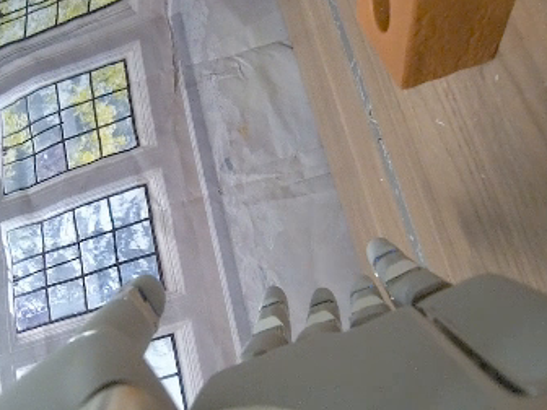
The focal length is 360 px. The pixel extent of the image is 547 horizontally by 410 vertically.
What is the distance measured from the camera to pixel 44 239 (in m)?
0.610

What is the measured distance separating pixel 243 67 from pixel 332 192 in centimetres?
25.9

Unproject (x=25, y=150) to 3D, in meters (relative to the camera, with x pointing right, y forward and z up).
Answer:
(-0.462, 0.660, 0.090)

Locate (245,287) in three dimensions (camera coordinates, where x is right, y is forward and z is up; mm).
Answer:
(-47, 565, -122)

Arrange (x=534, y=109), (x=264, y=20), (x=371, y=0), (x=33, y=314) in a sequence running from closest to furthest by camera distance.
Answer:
(x=534, y=109) → (x=371, y=0) → (x=33, y=314) → (x=264, y=20)

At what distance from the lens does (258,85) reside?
2.135 ft

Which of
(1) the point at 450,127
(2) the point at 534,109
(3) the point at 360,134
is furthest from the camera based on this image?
(3) the point at 360,134

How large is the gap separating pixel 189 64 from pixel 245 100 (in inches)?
4.74

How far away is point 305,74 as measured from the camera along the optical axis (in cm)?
59.2

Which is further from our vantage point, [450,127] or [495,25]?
[450,127]

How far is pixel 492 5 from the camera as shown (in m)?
0.141

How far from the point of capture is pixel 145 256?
0.581 meters

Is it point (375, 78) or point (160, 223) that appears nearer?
point (375, 78)

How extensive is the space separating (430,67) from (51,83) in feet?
2.414

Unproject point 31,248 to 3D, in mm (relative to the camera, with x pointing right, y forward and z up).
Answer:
(-426, 610, -71)

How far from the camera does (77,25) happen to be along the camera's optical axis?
711mm

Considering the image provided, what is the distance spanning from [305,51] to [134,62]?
1.069 feet

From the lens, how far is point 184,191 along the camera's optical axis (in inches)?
23.87

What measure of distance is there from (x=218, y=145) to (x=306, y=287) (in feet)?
0.865

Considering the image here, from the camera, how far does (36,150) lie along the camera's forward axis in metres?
0.656

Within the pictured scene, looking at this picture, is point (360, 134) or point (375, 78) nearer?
point (375, 78)

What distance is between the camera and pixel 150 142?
24.88 inches

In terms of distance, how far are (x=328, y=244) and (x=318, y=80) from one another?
0.224 metres
